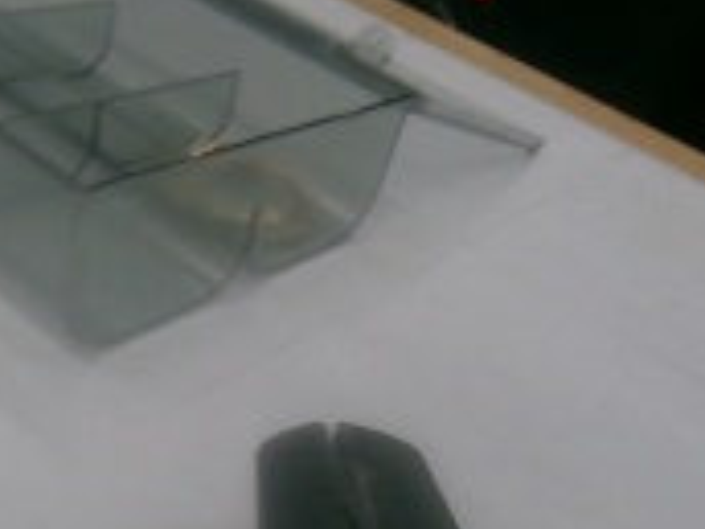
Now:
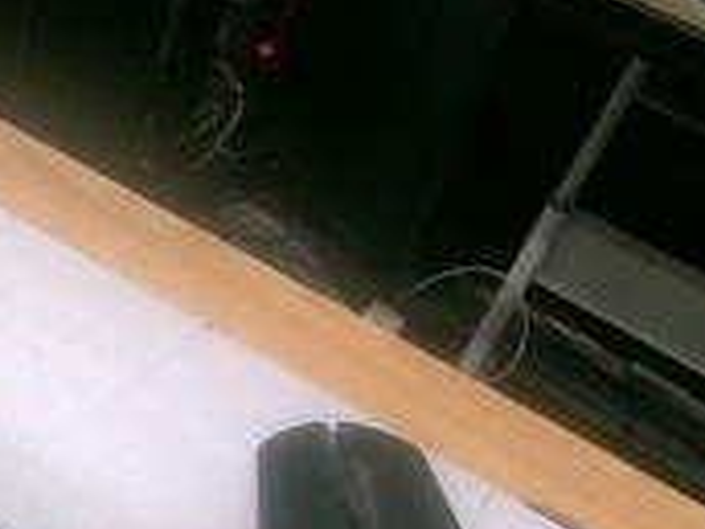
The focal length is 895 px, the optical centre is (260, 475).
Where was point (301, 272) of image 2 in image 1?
hidden
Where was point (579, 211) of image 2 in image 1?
out of view
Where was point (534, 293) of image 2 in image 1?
out of view
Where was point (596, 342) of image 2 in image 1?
out of view
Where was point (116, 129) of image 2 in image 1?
hidden
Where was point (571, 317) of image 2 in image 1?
out of view
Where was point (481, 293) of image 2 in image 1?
hidden
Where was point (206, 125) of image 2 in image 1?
hidden
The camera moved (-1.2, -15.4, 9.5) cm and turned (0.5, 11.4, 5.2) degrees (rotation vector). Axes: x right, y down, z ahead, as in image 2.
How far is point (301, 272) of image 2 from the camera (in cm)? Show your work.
Match in image 1: hidden, so can't triangulate
Depth ≈ 181.2 cm
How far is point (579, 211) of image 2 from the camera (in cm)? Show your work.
Match in image 1: out of view, so can't triangulate
Depth ≈ 147.0 cm
